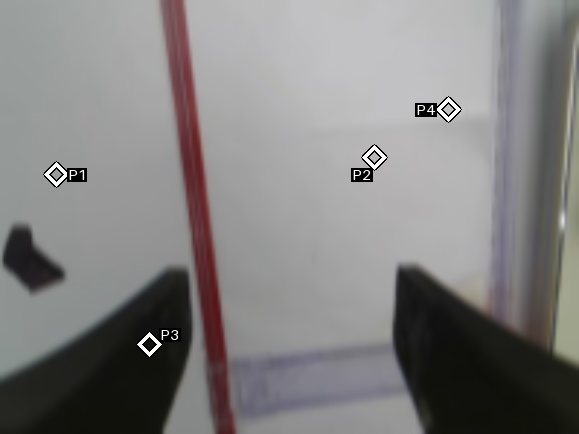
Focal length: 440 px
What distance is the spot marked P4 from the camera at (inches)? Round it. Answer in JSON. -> {"answer_in": 9}
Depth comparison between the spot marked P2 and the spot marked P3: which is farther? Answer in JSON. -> {"answer": "spot marked P2"}
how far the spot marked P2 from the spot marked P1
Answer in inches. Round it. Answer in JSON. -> {"answer_in": 6}
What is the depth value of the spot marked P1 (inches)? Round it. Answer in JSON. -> {"answer_in": 9}
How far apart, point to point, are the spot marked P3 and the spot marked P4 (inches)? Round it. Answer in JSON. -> {"answer_in": 8}
